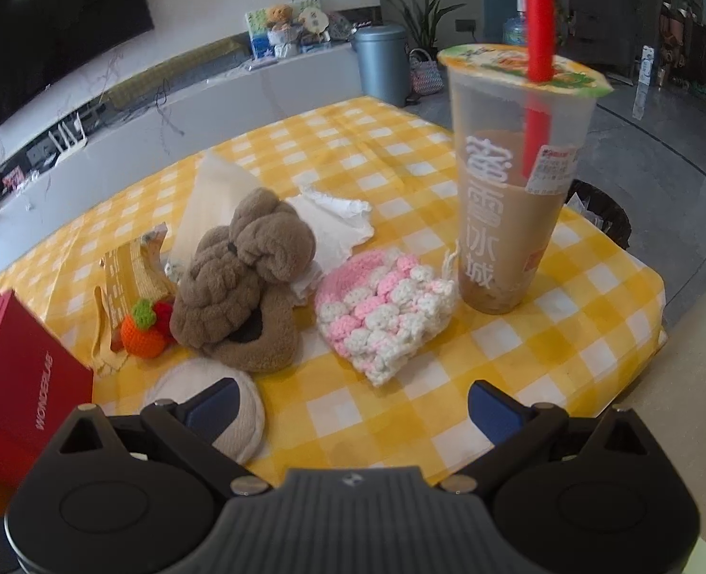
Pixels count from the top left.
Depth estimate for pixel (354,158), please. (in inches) ~15.3 in
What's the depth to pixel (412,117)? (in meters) ~0.455 m
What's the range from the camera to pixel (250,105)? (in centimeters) ~135.9 cm
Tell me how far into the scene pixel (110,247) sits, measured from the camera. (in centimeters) ~35.5 cm
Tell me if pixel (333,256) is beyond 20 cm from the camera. Yes
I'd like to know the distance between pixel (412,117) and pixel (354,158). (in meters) ~0.139 m
